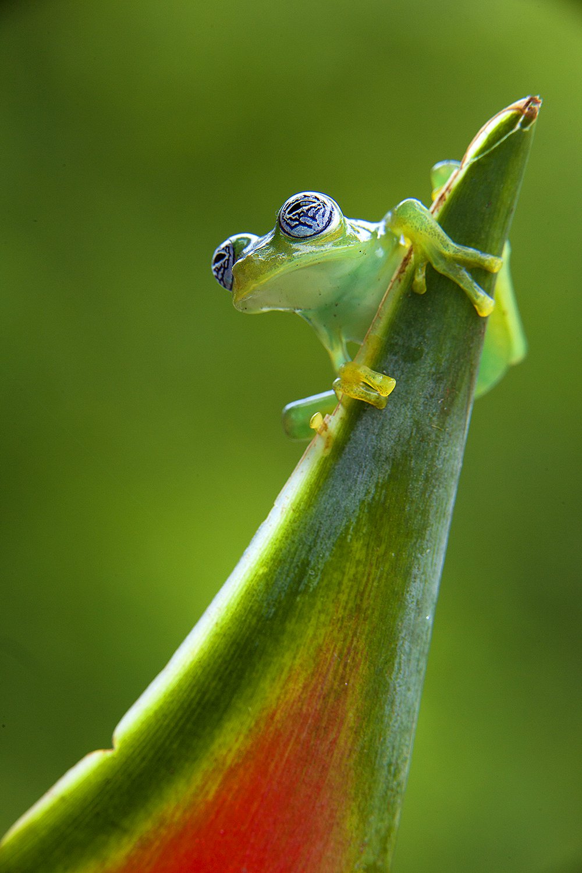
Of pixel (371, 694) and the green tree frog at (356, 284), nearest the camera position is pixel (371, 694).
Pixel (149, 725) sits 0.050 meters from the camera.
Along the camera's viewing axis, pixel (313, 548) is 0.052 meters out.
Pixel (335, 501) is at a depth of 0.054 meters.
Measured point to point, the green tree frog at (356, 284) and pixel (335, 501) are 0.026 meters apart.
